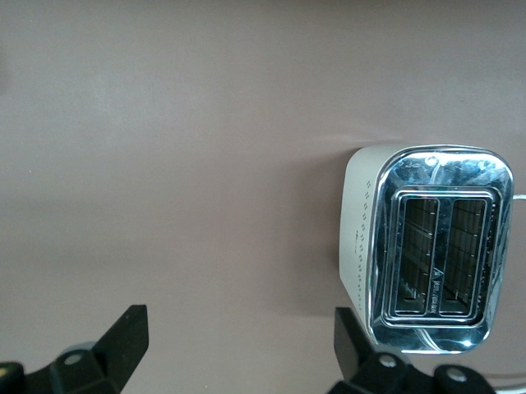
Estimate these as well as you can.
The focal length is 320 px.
[request] Still short of the toaster at <427, 246> after the jaws advance 30 cm straight ahead?
[reply] no
[request] Left or right: which way must the jaws travel to line up with the toaster at <427, 246>?
[reply] My answer: right.
